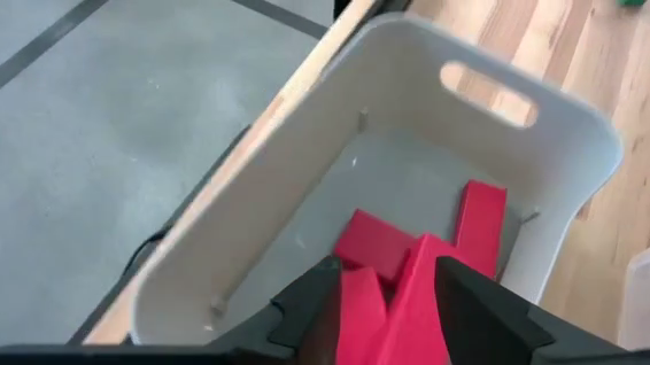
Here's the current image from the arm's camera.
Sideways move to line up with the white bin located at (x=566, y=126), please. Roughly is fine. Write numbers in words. Right ninety-five millimetres
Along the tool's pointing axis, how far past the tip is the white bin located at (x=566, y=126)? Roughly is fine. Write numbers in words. Ninety-seven millimetres
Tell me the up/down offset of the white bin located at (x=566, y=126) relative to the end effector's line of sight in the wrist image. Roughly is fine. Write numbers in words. Up thirty-one millimetres
